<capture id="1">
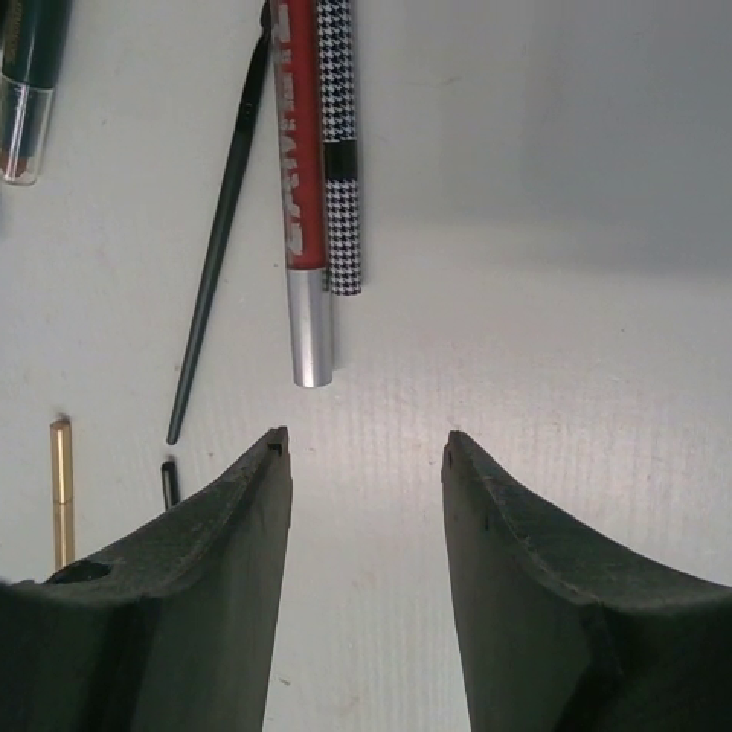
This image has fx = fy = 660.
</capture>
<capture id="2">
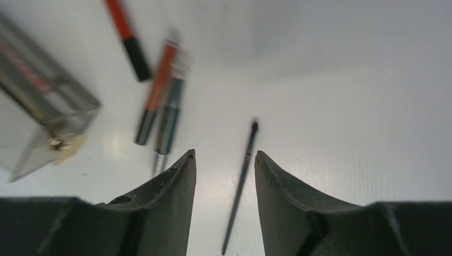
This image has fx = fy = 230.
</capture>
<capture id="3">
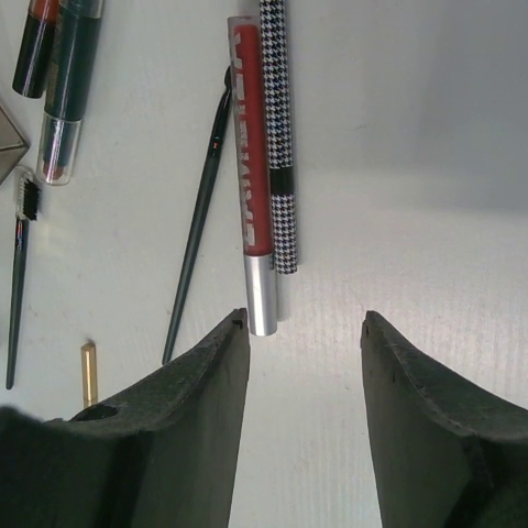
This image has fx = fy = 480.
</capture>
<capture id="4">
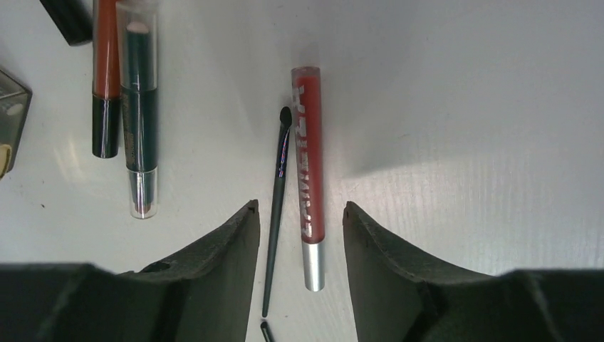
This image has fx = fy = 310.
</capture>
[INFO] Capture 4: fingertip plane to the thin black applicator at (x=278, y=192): 2 cm
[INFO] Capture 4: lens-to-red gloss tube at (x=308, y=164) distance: 15 cm
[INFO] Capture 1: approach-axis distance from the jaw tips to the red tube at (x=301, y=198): 8 cm
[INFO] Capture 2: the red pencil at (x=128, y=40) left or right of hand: left
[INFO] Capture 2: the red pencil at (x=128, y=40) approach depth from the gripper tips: 10 cm
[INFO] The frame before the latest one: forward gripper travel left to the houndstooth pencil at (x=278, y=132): 8 cm
